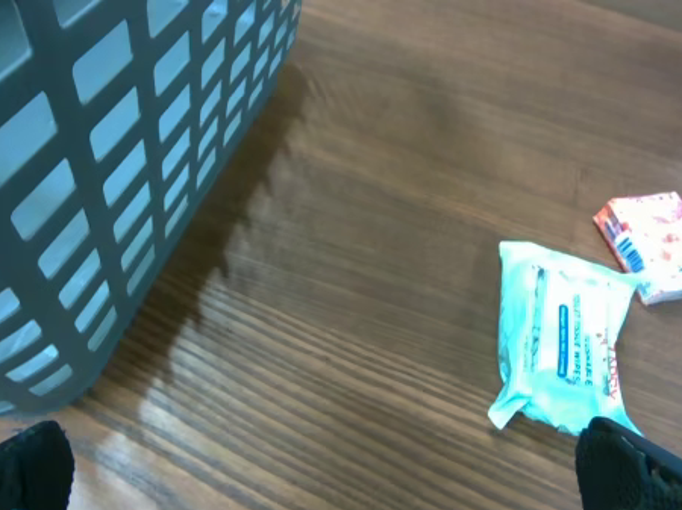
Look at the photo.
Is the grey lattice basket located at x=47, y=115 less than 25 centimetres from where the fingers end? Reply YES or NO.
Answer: YES.
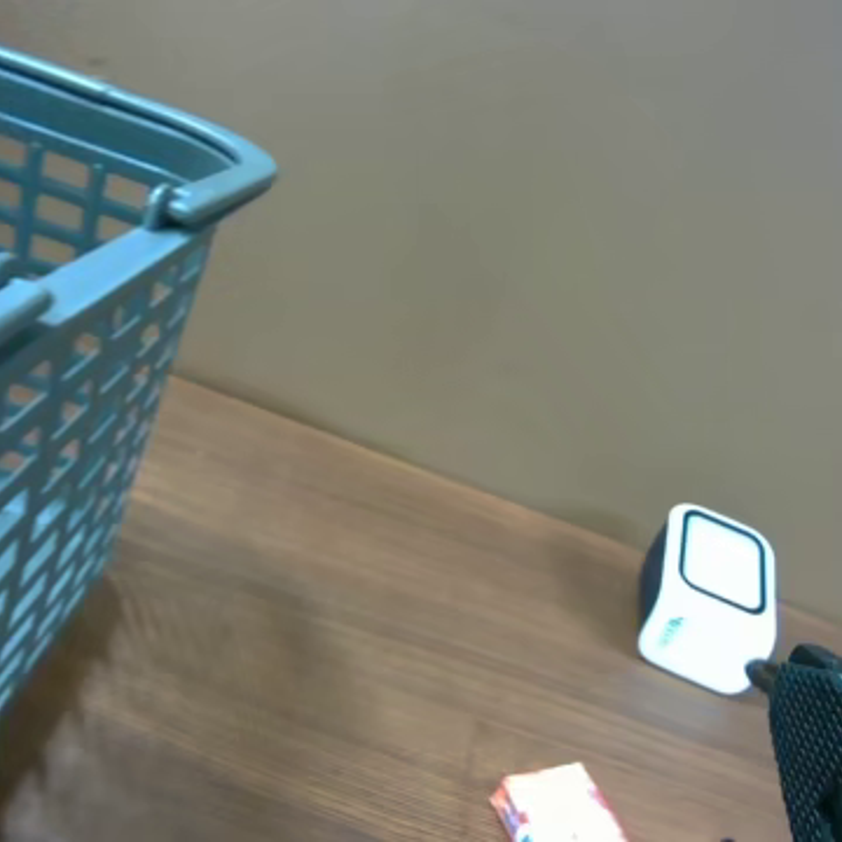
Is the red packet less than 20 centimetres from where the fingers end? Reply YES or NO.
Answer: NO.
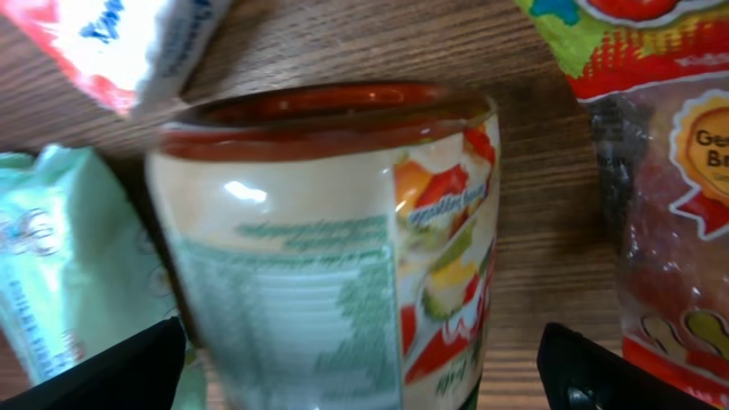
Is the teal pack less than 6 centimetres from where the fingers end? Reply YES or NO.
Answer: NO.
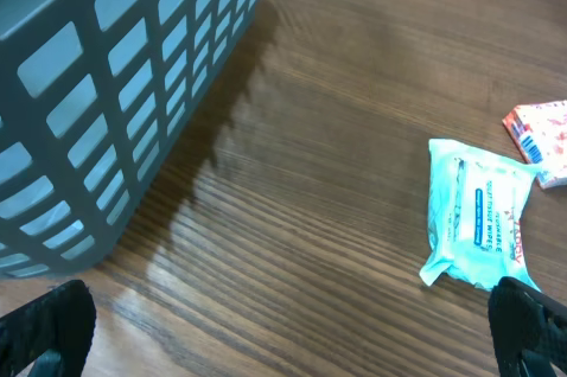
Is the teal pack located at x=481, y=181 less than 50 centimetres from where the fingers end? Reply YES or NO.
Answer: YES.
